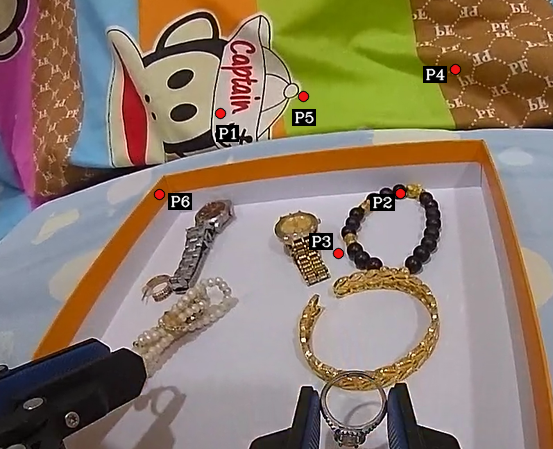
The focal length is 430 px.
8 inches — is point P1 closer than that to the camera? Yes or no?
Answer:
No.
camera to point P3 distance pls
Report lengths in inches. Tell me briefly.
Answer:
Around 8.4 inches.
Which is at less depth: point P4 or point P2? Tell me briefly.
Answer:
Point P2 is closer.
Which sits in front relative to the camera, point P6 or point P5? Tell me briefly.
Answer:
Point P6 is the nearer one.
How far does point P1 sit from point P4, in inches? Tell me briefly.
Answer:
I get 8.7 inches.
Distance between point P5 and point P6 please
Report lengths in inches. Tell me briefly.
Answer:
The distance is about 7.6 inches.
